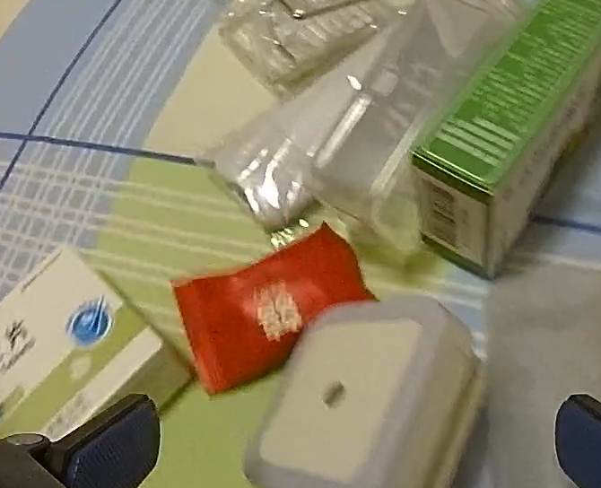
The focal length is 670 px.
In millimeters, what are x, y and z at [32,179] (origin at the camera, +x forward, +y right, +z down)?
(304, -129, -31)

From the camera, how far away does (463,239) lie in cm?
21.9

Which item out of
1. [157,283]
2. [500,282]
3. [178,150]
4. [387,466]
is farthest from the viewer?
[178,150]

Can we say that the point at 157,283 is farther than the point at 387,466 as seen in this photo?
Yes

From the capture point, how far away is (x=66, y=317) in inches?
9.17

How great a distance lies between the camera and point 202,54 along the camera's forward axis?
32.0cm

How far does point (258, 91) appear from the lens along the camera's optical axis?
29.9cm

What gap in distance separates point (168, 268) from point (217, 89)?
0.304ft

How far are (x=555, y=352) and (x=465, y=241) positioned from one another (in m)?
0.05

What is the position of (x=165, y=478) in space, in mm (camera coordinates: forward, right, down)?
(219, -48, 81)

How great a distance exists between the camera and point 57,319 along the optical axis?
9.18 inches

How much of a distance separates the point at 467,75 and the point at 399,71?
0.074 ft

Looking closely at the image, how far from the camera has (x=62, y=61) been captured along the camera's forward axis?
0.34 metres

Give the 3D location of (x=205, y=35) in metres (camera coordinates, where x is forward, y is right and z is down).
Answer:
(0.326, -0.049, -0.105)

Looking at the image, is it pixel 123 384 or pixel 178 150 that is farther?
pixel 178 150

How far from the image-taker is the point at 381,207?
21.4cm

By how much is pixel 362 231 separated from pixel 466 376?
0.290 feet

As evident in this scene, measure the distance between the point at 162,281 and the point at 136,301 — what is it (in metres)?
0.01

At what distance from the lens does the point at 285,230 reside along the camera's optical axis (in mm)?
259

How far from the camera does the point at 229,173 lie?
266 millimetres

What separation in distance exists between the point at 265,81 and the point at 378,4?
0.203ft

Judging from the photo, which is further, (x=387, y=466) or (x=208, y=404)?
(x=208, y=404)

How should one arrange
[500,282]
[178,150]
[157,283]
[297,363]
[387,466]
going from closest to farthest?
[387,466] < [297,363] < [500,282] < [157,283] < [178,150]
